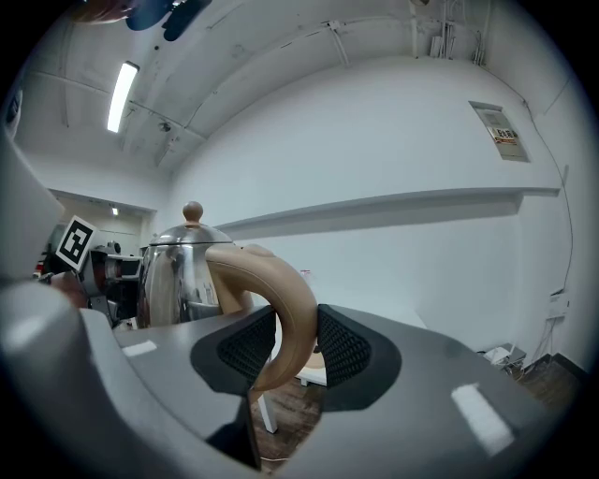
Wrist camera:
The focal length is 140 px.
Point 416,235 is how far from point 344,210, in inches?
17.4 in

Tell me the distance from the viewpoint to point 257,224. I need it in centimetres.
114.3 cm

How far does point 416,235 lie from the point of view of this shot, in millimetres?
655 mm

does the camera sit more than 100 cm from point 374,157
No

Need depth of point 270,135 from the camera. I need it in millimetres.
1067 mm

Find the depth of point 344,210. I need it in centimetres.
84.0 cm

